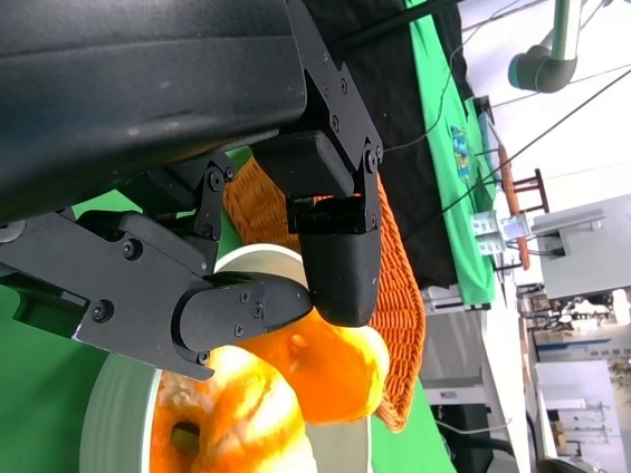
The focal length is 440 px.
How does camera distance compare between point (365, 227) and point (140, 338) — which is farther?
point (365, 227)

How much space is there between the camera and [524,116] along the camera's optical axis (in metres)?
1.783

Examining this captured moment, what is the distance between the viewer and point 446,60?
1048 millimetres

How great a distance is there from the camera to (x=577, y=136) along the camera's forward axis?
6.049ft

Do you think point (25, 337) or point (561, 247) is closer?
point (25, 337)

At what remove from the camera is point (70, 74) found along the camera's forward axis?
54 mm

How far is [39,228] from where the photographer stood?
0.070 m

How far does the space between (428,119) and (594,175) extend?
4.687 feet

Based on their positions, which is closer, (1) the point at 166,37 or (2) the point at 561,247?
(1) the point at 166,37

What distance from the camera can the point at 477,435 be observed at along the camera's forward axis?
1710 mm

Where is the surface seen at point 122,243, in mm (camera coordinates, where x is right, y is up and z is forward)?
(-37, -1, 84)

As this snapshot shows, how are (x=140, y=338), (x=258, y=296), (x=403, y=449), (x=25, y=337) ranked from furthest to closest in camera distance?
(x=403, y=449)
(x=25, y=337)
(x=258, y=296)
(x=140, y=338)

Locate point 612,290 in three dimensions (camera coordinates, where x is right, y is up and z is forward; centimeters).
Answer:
(82.4, -15.0, 120.2)

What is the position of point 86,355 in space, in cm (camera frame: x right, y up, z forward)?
(-12.9, -6.7, 24.6)

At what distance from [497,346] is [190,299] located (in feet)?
4.267

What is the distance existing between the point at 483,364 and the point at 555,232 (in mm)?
600

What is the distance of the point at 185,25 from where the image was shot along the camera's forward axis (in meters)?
0.066

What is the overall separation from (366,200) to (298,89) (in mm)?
56

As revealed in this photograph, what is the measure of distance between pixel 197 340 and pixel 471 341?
4.207ft

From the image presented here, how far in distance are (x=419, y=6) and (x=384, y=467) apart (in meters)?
0.779

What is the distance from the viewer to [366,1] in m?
0.849

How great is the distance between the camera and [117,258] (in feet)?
0.273

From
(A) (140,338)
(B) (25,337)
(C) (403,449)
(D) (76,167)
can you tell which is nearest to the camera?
(D) (76,167)
